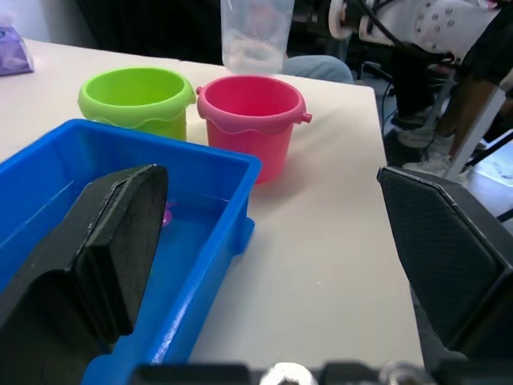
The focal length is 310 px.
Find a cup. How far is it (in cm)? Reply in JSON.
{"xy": [161, 88], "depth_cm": 39.2}
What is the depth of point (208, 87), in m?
0.347
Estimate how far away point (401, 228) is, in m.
0.086
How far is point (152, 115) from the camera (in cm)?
31.9
